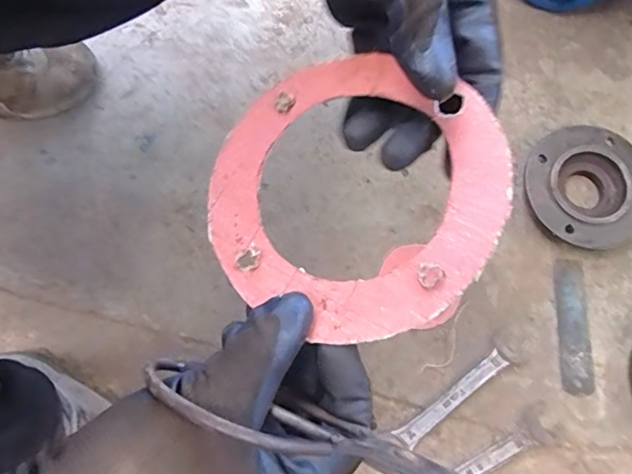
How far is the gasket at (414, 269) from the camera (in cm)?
26.2
